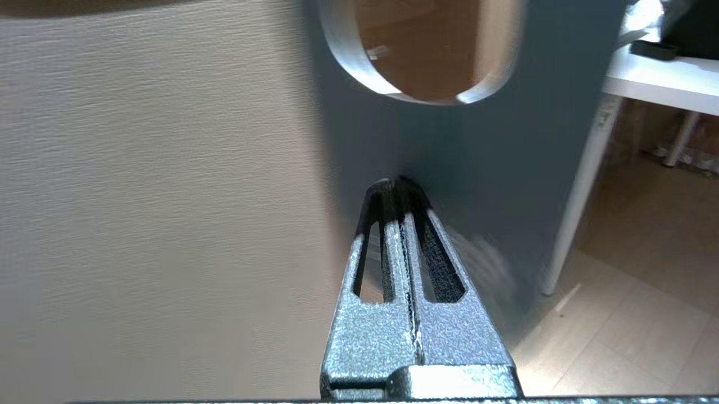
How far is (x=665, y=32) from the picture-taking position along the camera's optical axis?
29.69 inches

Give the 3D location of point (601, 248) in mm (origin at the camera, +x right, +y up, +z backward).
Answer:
(858, -138, -1285)

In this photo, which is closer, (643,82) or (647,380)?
(643,82)

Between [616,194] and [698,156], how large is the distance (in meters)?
0.400

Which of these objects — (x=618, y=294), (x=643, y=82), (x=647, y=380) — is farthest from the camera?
(x=618, y=294)

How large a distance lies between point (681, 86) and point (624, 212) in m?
0.927

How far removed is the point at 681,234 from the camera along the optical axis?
1.298 m

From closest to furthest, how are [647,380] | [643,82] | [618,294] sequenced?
[643,82] < [647,380] < [618,294]

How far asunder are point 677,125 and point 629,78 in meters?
1.151

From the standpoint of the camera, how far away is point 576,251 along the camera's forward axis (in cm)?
128.6

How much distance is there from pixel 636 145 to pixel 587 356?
3.439 feet

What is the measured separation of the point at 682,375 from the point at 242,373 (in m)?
1.218

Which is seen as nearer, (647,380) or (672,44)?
(672,44)

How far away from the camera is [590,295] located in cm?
115.0

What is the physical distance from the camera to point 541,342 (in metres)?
1.052

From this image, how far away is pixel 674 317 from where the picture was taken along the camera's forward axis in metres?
1.065

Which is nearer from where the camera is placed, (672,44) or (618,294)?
(672,44)

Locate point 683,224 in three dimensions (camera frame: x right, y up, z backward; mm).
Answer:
(1196, -54, -1333)

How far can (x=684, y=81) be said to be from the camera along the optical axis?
658 millimetres

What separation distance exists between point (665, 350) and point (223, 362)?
1.255 metres

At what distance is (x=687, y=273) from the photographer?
1.173m

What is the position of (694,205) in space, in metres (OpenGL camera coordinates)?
(1.298, 0.018, -1.403)

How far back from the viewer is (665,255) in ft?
4.070
